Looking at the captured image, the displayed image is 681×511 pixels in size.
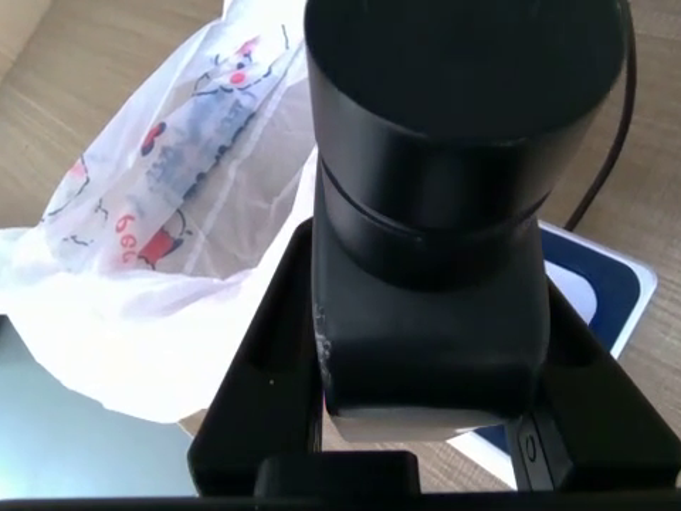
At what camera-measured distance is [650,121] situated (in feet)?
0.833

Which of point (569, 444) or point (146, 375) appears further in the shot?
point (146, 375)

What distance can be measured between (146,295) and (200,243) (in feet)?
0.281

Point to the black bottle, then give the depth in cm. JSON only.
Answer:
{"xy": [453, 185], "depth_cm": 5.0}

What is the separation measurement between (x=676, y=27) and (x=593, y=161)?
3.61 inches

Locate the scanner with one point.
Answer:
(606, 291)

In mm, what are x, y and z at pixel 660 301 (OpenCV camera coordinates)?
(167, 24, 231)

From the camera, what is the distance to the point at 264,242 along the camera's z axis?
0.344m

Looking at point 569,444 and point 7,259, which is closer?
point 569,444

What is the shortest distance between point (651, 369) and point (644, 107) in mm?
149

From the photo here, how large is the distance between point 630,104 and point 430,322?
0.264m

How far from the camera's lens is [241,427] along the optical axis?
0.232 ft

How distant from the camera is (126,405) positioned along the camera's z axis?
0.301 m

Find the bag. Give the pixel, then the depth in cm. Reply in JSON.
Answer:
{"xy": [169, 234], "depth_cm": 38.2}

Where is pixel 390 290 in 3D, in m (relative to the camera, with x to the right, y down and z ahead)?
(0.008, 0.006, 0.073)

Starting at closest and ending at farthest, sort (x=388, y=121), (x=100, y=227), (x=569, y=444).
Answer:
(x=388, y=121) → (x=569, y=444) → (x=100, y=227)

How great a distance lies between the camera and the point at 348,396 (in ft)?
0.252

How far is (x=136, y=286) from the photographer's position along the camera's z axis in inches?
11.44

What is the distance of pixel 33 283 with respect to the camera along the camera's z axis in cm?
29.5

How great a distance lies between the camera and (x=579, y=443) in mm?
69
